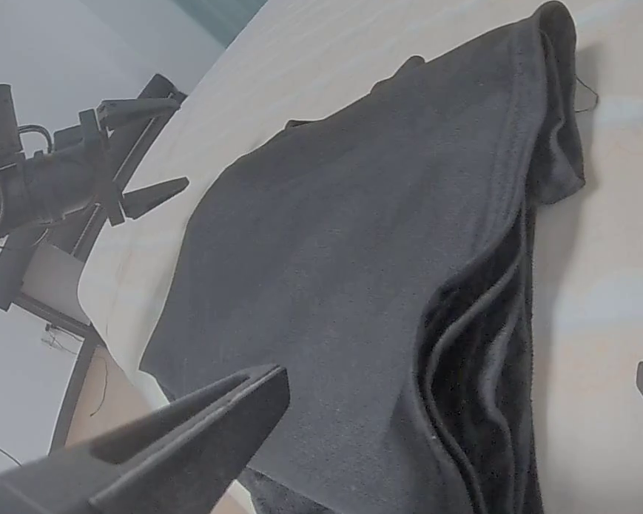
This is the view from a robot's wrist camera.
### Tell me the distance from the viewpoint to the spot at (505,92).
0.122 metres.

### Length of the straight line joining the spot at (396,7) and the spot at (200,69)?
2.532 metres.

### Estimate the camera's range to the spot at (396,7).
0.312 metres.

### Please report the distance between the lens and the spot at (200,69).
2.456 metres.

